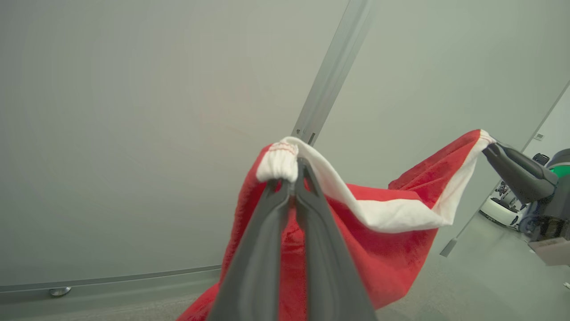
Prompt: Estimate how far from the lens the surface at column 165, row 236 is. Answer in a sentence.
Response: The surface at column 165, row 236 has a depth from the camera of 45.3 centimetres.

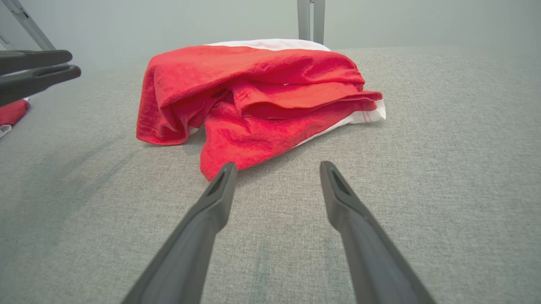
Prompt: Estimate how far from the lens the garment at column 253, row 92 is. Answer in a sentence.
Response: The garment at column 253, row 92 has a depth from the camera of 17.9 centimetres.

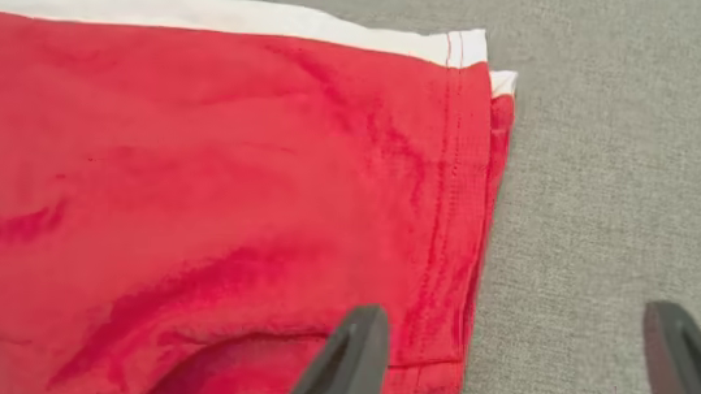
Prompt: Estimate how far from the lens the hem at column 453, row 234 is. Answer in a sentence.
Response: The hem at column 453, row 234 has a depth from the camera of 21.7 centimetres.

